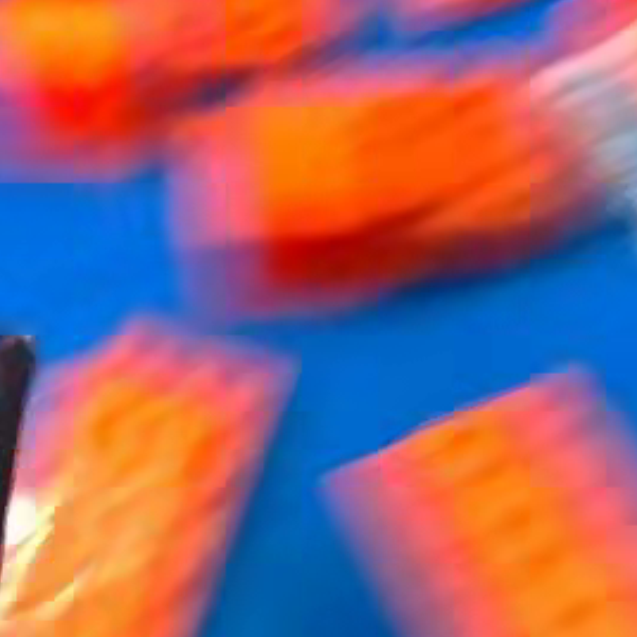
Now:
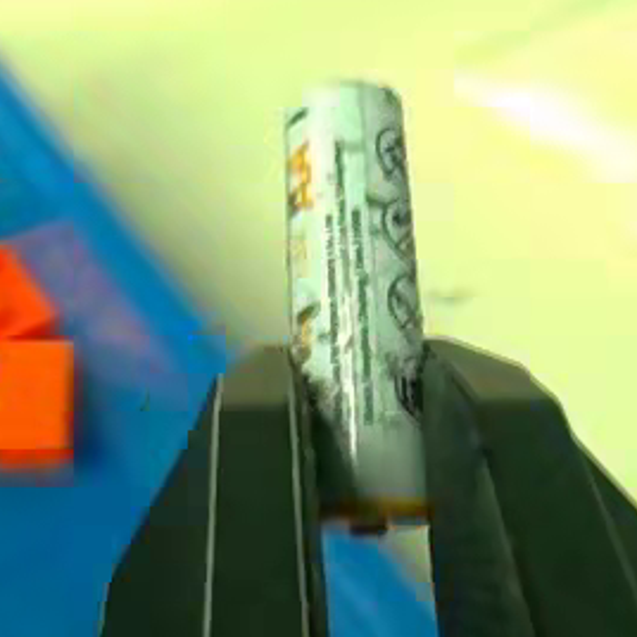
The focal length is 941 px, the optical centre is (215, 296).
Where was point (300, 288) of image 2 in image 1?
moved
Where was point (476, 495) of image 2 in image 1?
on the gripper
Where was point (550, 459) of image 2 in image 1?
on the gripper
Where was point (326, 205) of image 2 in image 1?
moved
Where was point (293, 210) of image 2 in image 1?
moved
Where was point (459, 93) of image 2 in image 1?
out of view
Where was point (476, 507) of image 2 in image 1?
on the gripper
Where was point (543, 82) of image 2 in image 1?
out of view
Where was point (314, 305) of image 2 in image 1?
moved
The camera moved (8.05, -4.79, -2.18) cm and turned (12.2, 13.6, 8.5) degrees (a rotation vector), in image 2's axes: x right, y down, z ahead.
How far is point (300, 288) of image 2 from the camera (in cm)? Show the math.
Match in image 1: it moved, so can't triangulate
Estimated depth ≈ 10.2 cm
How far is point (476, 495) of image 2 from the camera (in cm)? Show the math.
Match in image 1: it moves with the camera, so can't triangulate
Estimated depth ≈ 7.2 cm
